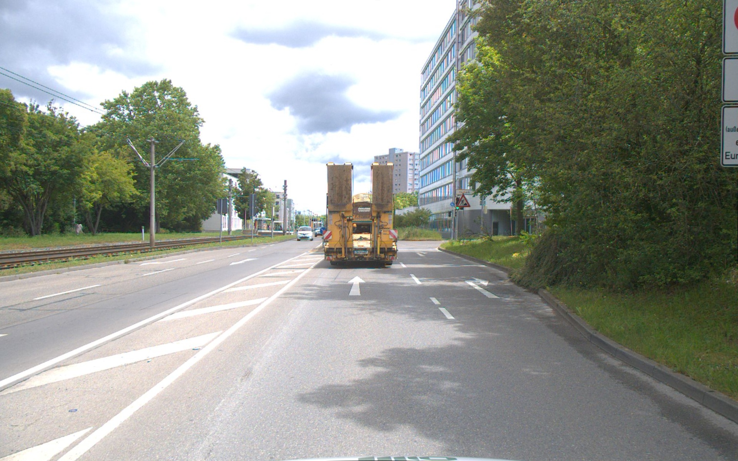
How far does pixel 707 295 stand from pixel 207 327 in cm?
761

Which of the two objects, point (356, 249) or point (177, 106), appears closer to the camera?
point (356, 249)

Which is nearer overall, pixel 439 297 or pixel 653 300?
pixel 653 300

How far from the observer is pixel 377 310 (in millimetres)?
10864

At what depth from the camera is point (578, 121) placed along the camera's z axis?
36.1 feet

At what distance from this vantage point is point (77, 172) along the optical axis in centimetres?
4422

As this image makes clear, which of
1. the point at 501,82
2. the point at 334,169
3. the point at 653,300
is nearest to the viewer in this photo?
the point at 653,300

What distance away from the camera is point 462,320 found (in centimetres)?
988

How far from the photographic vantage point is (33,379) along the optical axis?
236 inches

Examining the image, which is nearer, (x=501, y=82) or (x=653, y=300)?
(x=653, y=300)

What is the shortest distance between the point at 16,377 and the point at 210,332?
112 inches

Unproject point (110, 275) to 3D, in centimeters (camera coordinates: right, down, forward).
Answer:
(-758, 132, 1776)

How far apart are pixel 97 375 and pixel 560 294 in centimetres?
882

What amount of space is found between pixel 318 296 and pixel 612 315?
232 inches

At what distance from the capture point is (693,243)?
35.5 ft

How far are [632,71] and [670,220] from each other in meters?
3.06

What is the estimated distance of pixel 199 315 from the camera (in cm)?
1004

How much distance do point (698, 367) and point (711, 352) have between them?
98 centimetres

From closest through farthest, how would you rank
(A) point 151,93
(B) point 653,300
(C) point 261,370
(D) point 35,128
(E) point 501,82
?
(C) point 261,370, (B) point 653,300, (E) point 501,82, (D) point 35,128, (A) point 151,93

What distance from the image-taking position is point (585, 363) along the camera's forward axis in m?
7.07

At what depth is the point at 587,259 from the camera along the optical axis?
13030 mm

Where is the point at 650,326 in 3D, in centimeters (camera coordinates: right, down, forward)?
(366, 127, 827)

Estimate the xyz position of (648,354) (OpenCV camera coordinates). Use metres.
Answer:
(3.13, 1.39, 7.09)
